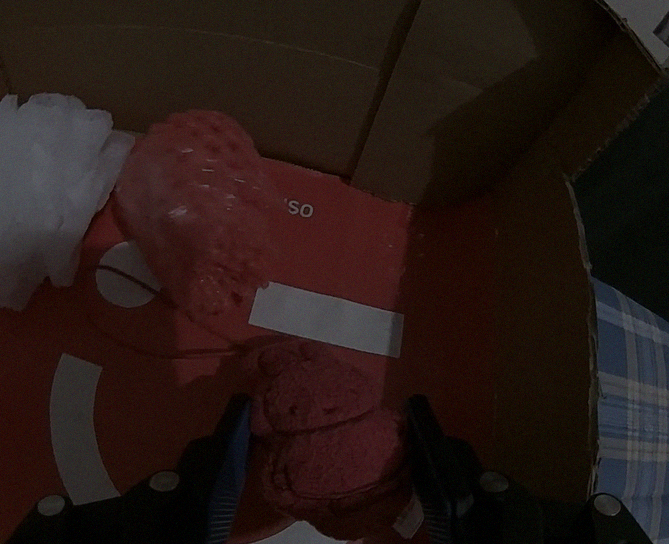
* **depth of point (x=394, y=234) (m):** 0.191
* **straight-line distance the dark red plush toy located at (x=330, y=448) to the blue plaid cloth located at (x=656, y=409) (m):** 0.241
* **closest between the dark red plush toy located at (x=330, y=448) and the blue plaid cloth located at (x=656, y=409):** dark red plush toy
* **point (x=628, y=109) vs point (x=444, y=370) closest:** point (x=628, y=109)
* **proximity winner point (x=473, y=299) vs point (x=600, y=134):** point (x=600, y=134)
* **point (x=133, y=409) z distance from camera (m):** 0.128
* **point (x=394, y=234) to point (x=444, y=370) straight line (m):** 0.071
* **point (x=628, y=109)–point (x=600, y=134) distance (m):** 0.016
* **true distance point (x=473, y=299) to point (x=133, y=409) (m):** 0.146
